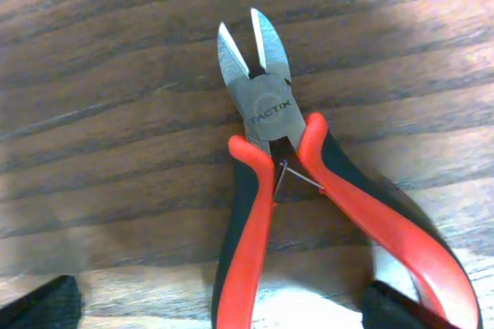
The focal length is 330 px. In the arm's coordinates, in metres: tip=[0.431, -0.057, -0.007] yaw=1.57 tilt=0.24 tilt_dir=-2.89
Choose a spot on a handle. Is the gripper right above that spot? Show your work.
Handle: at (385, 219)
Where the gripper would land: (220, 296)
Offset right in the image: about 0.040 m
Offset up in the image: about 0.029 m
Image right, in the arm's axes = (cos(yaw), sin(yaw)) = (cos(1.57), sin(1.57)) = (0.001, 1.000)
Image up, in the arm's axes = (-sin(yaw), cos(yaw)) = (-1.000, 0.001)
Move = offset right * image right + offset up * image up = 0.040 * (0.001, 1.000) + 0.029 * (-1.000, 0.001) = (-0.029, 0.040) m
Target = tip + move = (0.431, -0.057) + (-0.029, 0.040) = (0.402, -0.017) m
Length of the move = sqrt((-0.029)^2 + 0.040^2) = 0.049 m
Lined up (within 0.02 m)? 0.049 >= 0.02, so no
